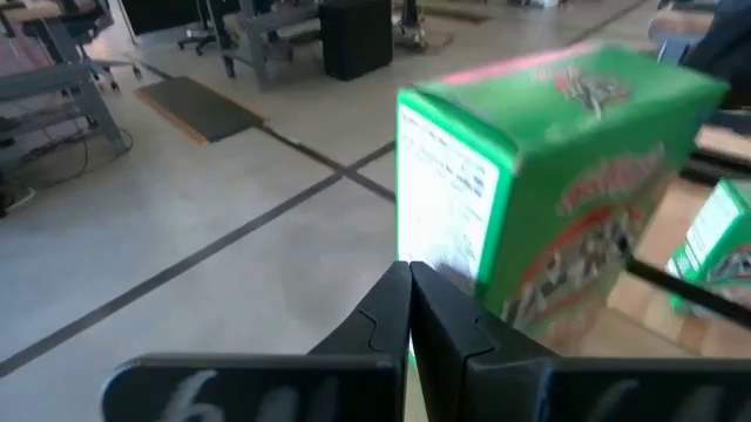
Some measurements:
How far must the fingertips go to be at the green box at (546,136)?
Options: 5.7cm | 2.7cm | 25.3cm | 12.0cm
5.7cm
